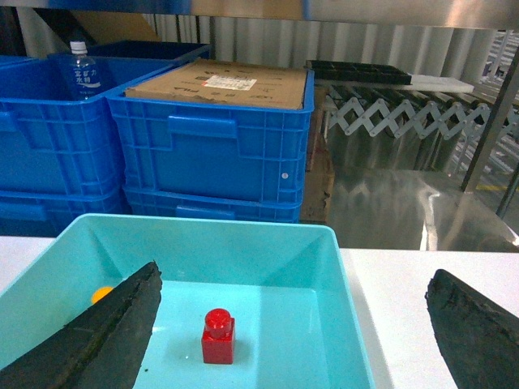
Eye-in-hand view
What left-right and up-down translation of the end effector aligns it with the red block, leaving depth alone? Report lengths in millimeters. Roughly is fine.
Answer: Left by 56 millimetres and down by 207 millimetres.
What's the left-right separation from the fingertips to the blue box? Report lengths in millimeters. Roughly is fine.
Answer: Left by 90 millimetres.
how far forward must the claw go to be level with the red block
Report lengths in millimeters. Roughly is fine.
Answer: ~135 millimetres.
